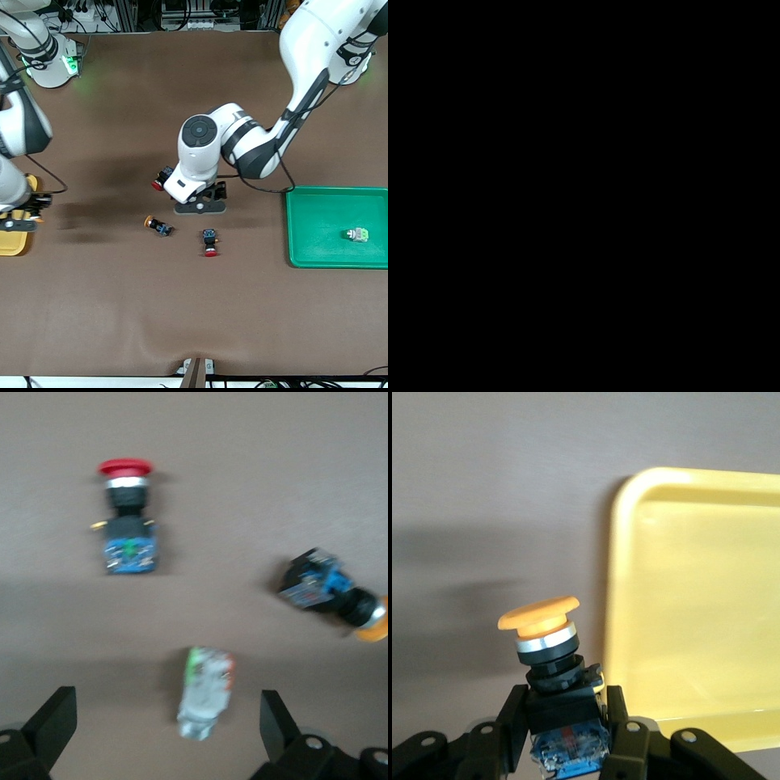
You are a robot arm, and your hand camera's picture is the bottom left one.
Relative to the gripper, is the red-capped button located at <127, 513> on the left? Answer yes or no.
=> yes
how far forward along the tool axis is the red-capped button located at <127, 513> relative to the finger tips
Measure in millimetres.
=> 62
